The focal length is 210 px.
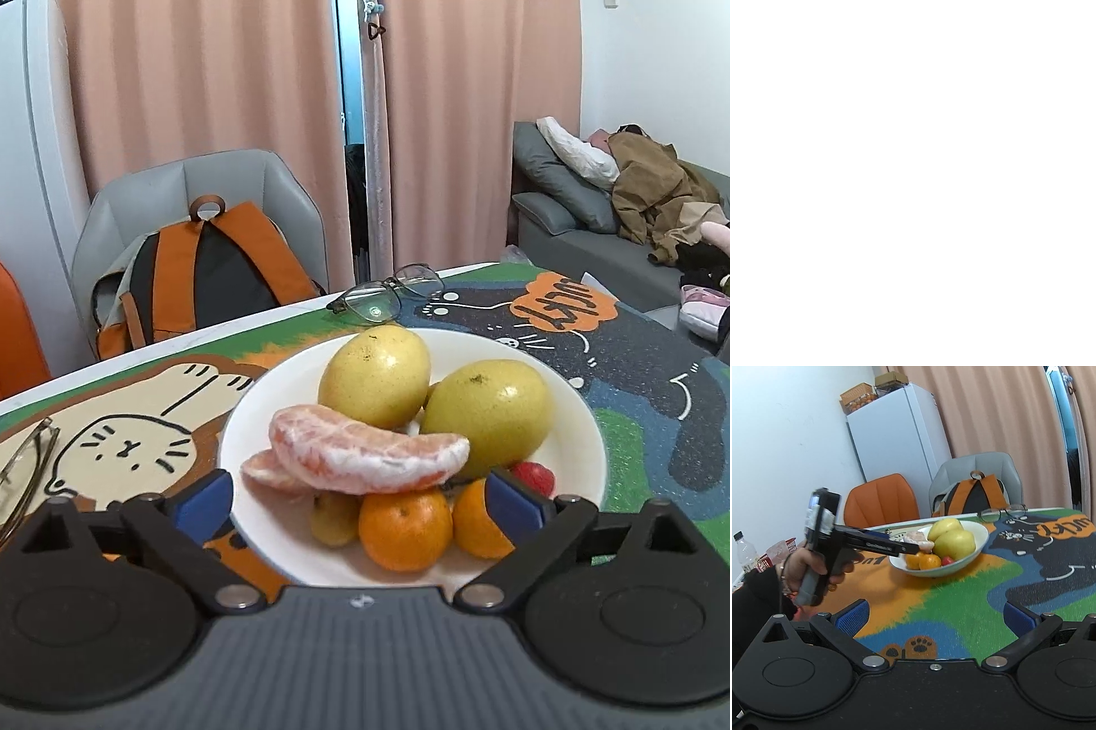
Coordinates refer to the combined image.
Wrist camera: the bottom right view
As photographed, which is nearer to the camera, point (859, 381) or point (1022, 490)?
point (1022, 490)

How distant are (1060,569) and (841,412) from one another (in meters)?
1.593

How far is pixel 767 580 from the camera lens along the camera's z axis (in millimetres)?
287

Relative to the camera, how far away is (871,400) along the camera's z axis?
1149mm

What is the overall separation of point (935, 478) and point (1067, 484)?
1.058 meters

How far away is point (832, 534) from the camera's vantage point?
285 millimetres

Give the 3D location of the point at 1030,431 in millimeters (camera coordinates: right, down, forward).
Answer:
(822, -865, 1183)

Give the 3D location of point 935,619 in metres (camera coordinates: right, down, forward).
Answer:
(0.029, 0.101, 0.285)

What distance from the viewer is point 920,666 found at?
0.054m

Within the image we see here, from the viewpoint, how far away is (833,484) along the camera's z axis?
1218mm

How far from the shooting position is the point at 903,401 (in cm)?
105.3

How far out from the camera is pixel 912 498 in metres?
1.213

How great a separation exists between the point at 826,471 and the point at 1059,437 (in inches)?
63.30

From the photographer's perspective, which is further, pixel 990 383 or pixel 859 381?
pixel 859 381

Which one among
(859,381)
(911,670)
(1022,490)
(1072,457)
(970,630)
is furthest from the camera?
(859,381)

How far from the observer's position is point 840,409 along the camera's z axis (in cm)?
120.8

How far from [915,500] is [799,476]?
0.705m
